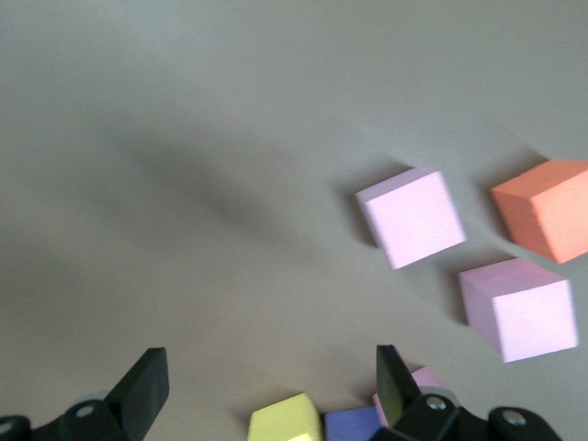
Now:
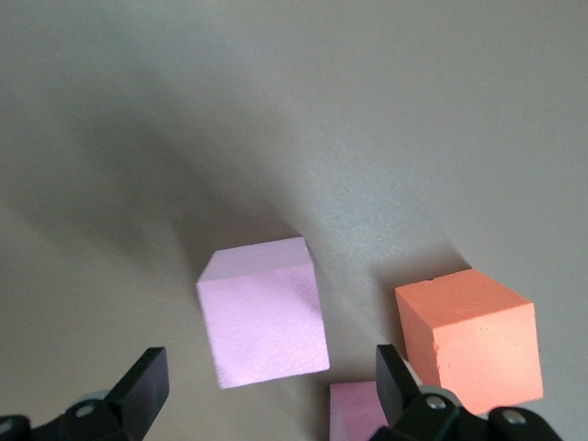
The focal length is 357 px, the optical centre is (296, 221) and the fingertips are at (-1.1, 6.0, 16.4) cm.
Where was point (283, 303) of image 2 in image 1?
[423, 202]
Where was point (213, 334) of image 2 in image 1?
[383, 233]
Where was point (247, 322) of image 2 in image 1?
[403, 220]
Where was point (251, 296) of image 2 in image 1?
[402, 202]
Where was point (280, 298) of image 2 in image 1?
[421, 199]
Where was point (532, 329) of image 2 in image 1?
out of view
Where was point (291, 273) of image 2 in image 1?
[424, 180]
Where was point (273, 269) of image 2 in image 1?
[412, 182]
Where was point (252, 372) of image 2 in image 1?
[413, 253]
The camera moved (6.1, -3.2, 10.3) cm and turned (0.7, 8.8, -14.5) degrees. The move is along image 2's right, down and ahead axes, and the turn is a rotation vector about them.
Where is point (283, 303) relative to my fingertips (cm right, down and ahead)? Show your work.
In image 1: (423, 202)
Lens distortion: small
Without the rotation = (423, 202) rotated by (-0.7, -8.8, 14.5) degrees = (365, 231)
Shift in x = 365 - 283 = 82 px
Pixels from centre = 365 - 296 = 69 px
Depth = (focal length * move right - pixels from centre * move ahead) / shift = (357 * 6.1 - 69 * 10.3) / 82 = (2177.7 - 710.7) / 82 = 1467 / 82 = 17.9 cm
Right of the camera = (x - centre x) * depth / focal length = (283 - 296) * 17.9 / 357 = -0.7 cm
Down from the camera = (y - centre y) * depth / focal length = (303 - 221) * 17.9 / 357 = 4.1 cm
Offset = (right, down, depth) - fingertips = (-0.7, 4.1, 17.9) - (-1.1, 6.0, 16.4) = (0.4, -1.9, 1.5) cm
Would the fingertips close on that exact spot? no
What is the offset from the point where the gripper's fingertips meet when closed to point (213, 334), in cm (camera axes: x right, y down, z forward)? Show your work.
In image 1: (383, 233)
Lens distortion: small
Without the rotation = (383, 233) rotated by (-0.7, -8.8, 14.5) degrees = (321, 251)
Shift in x = 321 - 213 = 108 px
Pixels from centre = 321 - 296 = 25 px
Depth = (focal length * move right - pixels from centre * move ahead) / shift = (357 * 6.1 - 25 * 10.3) / 108 = (2177.7 - 257.5) / 108 = 1920.2 / 108 = 17.8 cm
Right of the camera = (x - centre x) * depth / focal length = (213 - 296) * 17.8 / 357 = -4.1 cm
Down from the camera = (y - centre y) * depth / focal length = (334 - 221) * 17.8 / 357 = 5.6 cm
Offset = (right, down, depth) - fingertips = (-4.1, 5.6, 17.8) - (-1.1, 6.0, 16.4) = (-3.0, -0.4, 1.4) cm
Would the fingertips close on that exact spot? maybe
